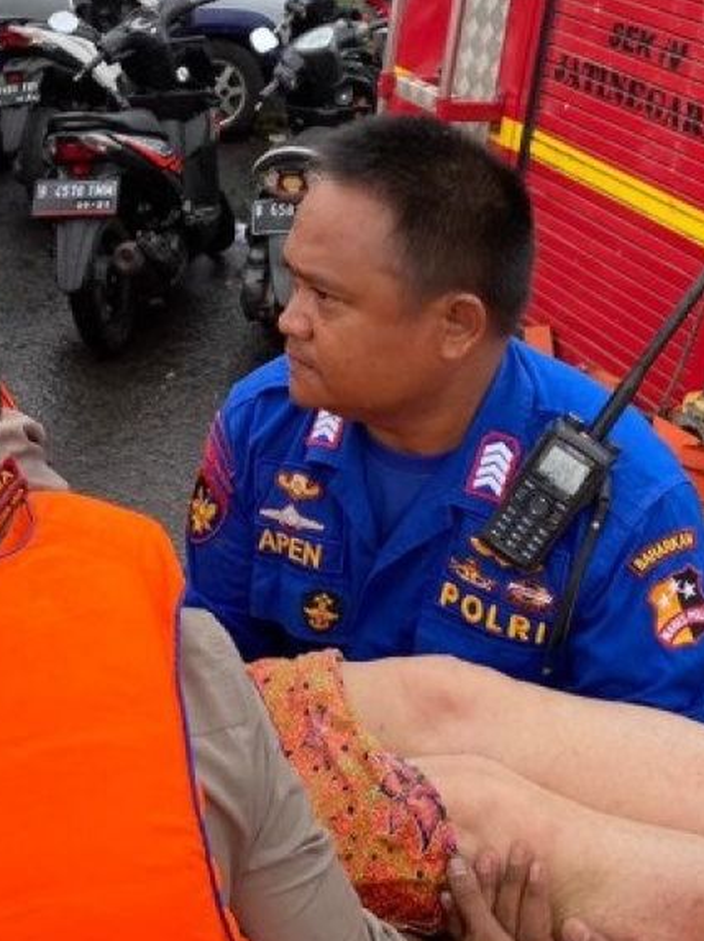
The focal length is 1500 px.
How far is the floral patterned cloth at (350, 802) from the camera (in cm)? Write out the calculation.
Edges: (293, 657), (439, 935)
Physical size ~ 35.9 cm
Size in pixels = sqrt((439 - 293)**2 + (935 - 657)**2) = 314 px
Distance = focal length * physical size / size in pixels = 1500 * 35.9 / 314 = 171.5 cm
